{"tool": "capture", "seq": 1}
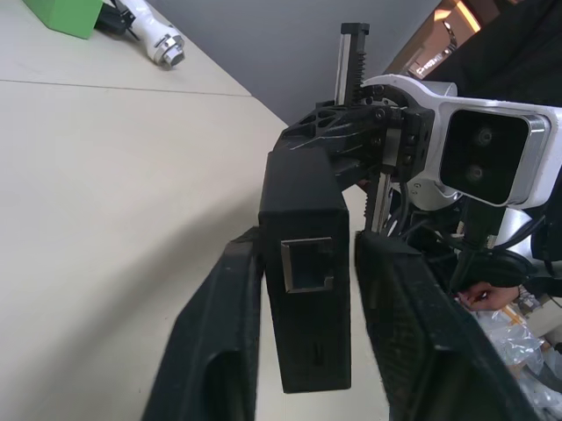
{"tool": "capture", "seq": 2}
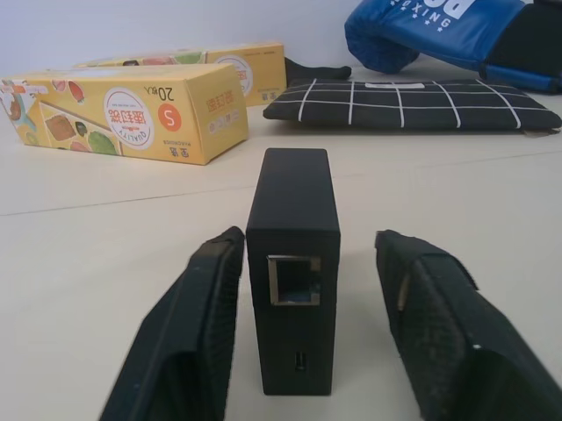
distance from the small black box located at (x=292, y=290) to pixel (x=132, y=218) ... 15.1 cm
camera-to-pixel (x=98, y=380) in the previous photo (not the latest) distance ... 15.8 cm
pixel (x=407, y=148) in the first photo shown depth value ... 16.7 cm
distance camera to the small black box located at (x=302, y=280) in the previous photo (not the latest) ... 9.0 cm
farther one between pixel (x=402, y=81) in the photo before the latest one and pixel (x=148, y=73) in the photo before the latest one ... pixel (x=148, y=73) in the photo before the latest one
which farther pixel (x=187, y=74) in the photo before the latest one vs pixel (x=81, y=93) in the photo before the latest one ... pixel (x=187, y=74) in the photo before the latest one
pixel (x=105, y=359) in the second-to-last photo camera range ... 16.6 cm
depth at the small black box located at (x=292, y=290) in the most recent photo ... 8.7 cm
